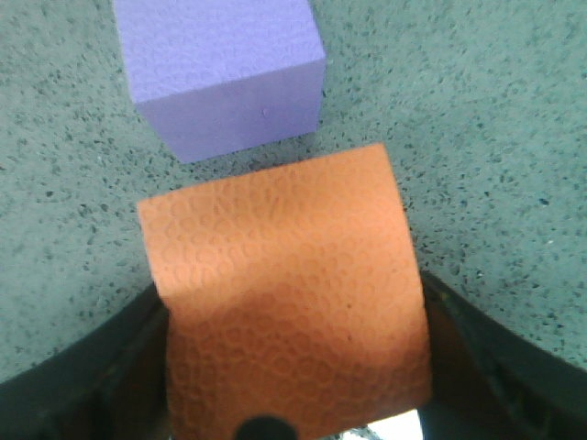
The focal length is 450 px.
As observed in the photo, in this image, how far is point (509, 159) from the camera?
190 millimetres

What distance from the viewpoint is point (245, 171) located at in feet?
0.623

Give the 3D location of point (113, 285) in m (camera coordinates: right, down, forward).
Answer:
(-0.072, 0.034, 0.179)

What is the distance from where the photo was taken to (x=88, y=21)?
209 millimetres

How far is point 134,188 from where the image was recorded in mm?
189

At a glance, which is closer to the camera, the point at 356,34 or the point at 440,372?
the point at 440,372

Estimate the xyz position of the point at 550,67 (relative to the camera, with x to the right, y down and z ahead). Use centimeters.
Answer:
(11.3, -5.8, 20.0)

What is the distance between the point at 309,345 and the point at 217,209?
35mm

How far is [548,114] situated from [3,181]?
0.233m

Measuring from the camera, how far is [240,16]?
139 mm

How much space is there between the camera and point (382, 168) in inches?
4.07

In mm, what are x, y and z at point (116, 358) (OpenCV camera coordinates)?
(-29, 26, 75)

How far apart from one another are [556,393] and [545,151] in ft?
0.493

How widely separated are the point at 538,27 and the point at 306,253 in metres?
0.176

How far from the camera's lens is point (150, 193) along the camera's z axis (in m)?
0.188

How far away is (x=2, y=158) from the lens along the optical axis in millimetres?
193

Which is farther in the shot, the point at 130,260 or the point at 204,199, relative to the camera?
the point at 130,260

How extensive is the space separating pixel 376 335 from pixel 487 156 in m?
0.123

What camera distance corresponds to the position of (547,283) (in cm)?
17.7

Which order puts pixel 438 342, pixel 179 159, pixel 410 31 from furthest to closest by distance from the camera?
pixel 410 31
pixel 179 159
pixel 438 342

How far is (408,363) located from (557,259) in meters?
0.115

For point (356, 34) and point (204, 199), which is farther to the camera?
point (356, 34)

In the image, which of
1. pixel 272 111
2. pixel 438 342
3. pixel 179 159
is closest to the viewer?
pixel 438 342
